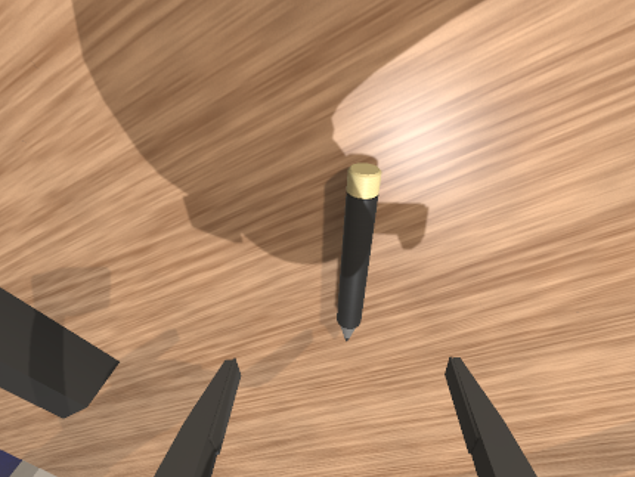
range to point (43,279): 8.7 inches.
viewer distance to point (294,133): 5.6 inches.
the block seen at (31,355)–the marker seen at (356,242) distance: 9.3 inches.
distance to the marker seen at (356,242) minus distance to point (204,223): -1.0 inches.
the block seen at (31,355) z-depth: 9.0 inches.
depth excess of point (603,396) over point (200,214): 2.0 inches.
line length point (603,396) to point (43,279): 15.8 inches.
